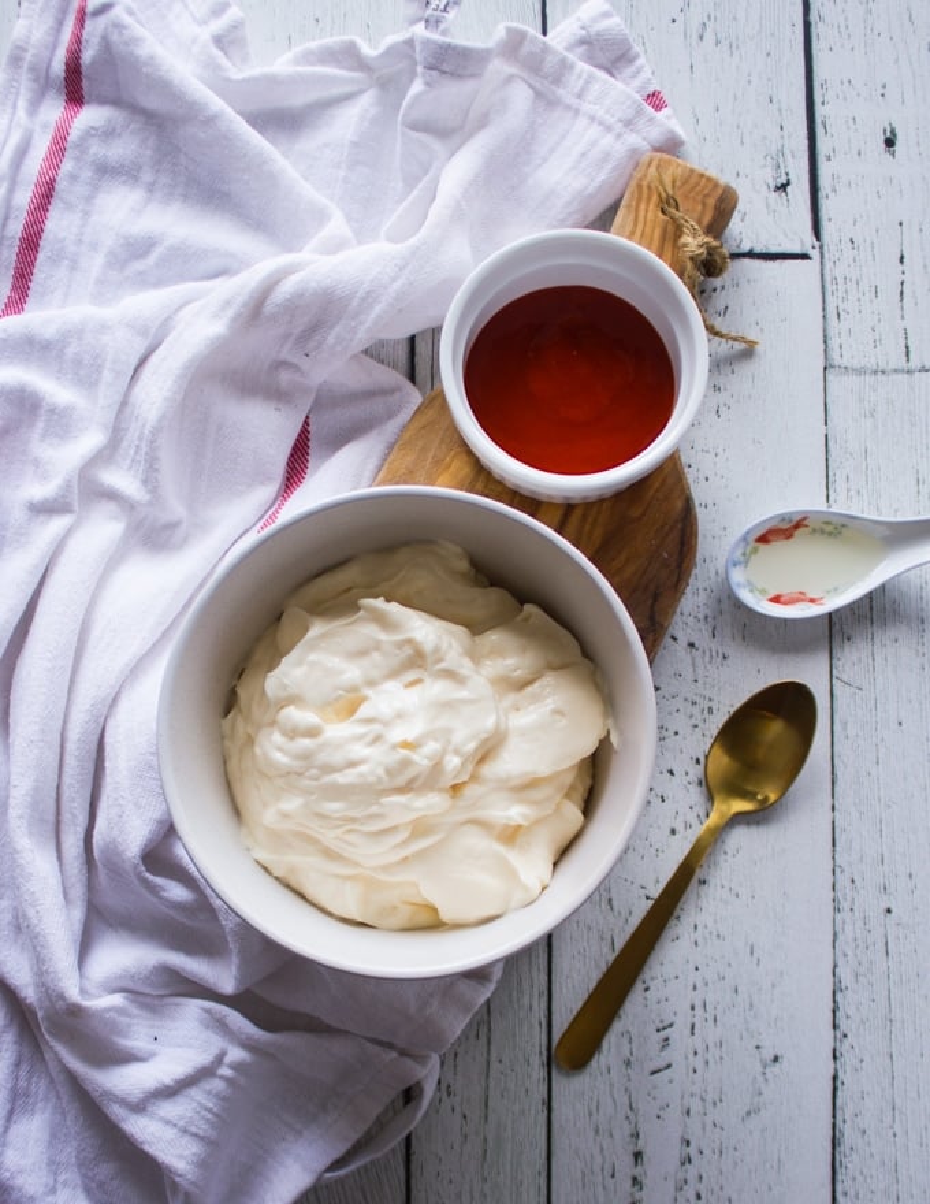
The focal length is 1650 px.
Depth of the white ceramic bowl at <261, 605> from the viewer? 0.503 m
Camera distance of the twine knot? 0.561 m
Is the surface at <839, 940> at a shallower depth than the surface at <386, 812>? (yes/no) No
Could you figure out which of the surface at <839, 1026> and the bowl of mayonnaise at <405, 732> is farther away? The surface at <839, 1026>
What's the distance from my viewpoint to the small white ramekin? 0.548 m
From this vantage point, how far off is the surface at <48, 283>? 0.564 m
